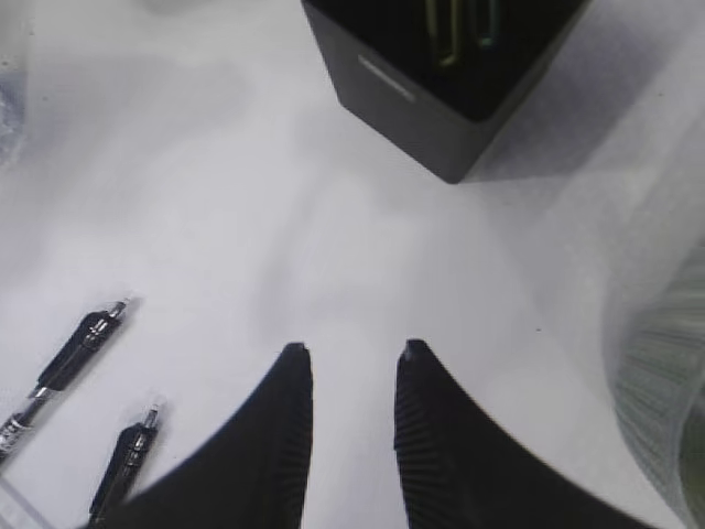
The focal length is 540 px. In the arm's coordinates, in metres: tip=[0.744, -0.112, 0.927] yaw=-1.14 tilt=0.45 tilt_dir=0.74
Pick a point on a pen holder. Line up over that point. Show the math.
Pen holder: at (434, 72)
Where the gripper would land: (387, 298)
Offset right in the picture: about 0.022 m
Offset up in the picture: about 0.103 m
Picture right, in the arm's axes = (cos(yaw), sin(yaw)) = (cos(-1.14), sin(-1.14)) = (0.418, -0.909)
Picture up, in the arm's axes = (-sin(yaw), cos(yaw)) = (0.909, 0.418)
Move = offset right * picture right + offset up * picture up = 0.022 * (0.418, -0.909) + 0.103 * (0.909, 0.418) = (0.103, 0.023) m
Goal = tip + move = (0.744, -0.112) + (0.103, 0.023) = (0.847, -0.089) m
Distance to move = sqrt(0.103^2 + 0.023^2) = 0.106 m
Lined up already (within 0.02 m)? 0.106 >= 0.02, so no
